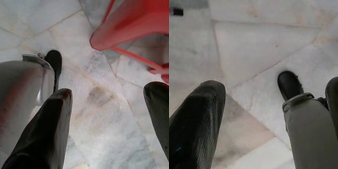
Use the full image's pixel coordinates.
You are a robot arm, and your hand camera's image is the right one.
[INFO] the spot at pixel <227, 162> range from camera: 29.8 in.
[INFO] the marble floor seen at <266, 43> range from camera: 24.4 in.
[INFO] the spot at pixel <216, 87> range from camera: 3.6 in.
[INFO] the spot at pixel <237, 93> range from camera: 26.6 in.
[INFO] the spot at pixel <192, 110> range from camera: 2.7 in.
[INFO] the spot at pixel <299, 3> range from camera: 22.8 in.
